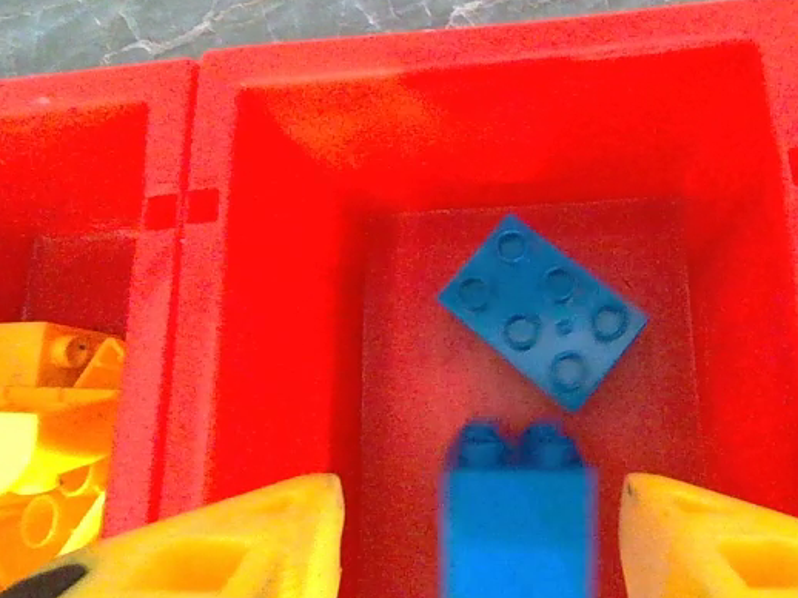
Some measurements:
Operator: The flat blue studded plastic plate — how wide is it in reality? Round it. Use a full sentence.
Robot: The real width of the flat blue studded plastic plate is roughly 0.03m.
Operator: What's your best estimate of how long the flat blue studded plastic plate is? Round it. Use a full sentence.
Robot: The longest visible dimension of the flat blue studded plastic plate is 0.05m.
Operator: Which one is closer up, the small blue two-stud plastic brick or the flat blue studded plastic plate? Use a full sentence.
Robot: When the small blue two-stud plastic brick and the flat blue studded plastic plate are compared by distance to the camera, the closer is the small blue two-stud plastic brick.
